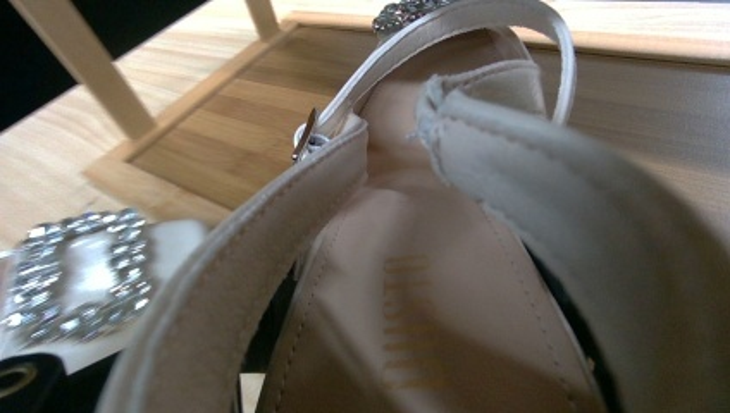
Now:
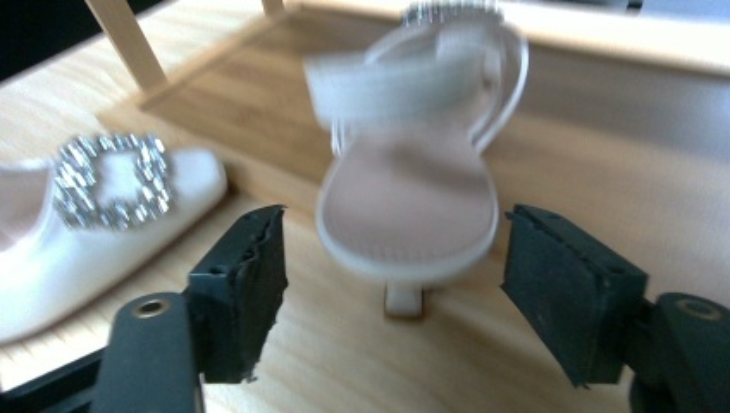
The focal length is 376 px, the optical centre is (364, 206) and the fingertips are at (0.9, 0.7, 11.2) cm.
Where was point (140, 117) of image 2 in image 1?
[127, 171]
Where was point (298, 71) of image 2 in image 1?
[296, 102]
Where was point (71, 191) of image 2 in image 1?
[29, 298]
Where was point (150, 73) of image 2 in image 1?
[136, 117]
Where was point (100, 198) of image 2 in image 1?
[64, 299]
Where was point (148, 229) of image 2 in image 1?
[125, 329]
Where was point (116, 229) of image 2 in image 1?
[84, 337]
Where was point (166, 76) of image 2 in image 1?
[154, 119]
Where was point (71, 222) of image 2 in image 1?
[27, 335]
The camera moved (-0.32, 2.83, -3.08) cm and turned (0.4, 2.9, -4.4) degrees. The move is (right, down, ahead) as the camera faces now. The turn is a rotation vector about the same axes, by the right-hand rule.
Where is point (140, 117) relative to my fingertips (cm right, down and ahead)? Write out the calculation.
Match in image 1: (127, 171)
Lens distortion: small
Corrected for the turn = (127, 171) rotated by (-0.4, -2.9, 4.4) degrees = (103, 153)
Disparity in x = 103 - 140 = -37 px
Pixels from centre = 103 - 364 = -261 px
Depth = (focal length * move right - pixels from centre * move ahead) / disparity = (376 * (-0.32) - (-261) * (-3.08)) / (-37) = (-120.32 - 803.88) / (-37) = -924.2 / (-37) = 25.0 cm
Right of the camera ~ -15.1 cm
Down from the camera ~ -5.9 cm
Offset = (right, down, depth) - fingertips = (-15.1, -5.9, 25.0) - (0.9, 0.7, 11.2) = (-16.0, -6.6, 13.8) cm
Is that point where the fingertips would close? no
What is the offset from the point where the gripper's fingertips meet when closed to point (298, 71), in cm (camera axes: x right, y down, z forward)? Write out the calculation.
Match in image 1: (296, 102)
Lens distortion: small
Corrected for the turn = (296, 102) rotated by (-0.4, -2.9, 4.4) degrees = (285, 98)
Disparity in y = 98 - 71 = 27 px
Pixels from centre = 98 - 206 = -108 px
Depth = (focal length * move down - pixels from centre * move ahead) / disparity = (376 * 2.83 - (-108) * (-3.08)) / 27 = (1064.08 - 332.64) / 27 = 731.44 / 27 = 27.1 cm
Right of the camera = (x - centre x) * depth / focal length = (298 - 364) * 27.1 / 376 = -4.8 cm
Down from the camera = (y - centre y) * depth / focal length = (71 - 206) * 27.1 / 376 = -9.7 cm
Offset = (right, down, depth) - fingertips = (-4.8, -9.7, 27.1) - (0.9, 0.7, 11.2) = (-5.7, -10.4, 15.9) cm
Is that point where the fingertips would close? no
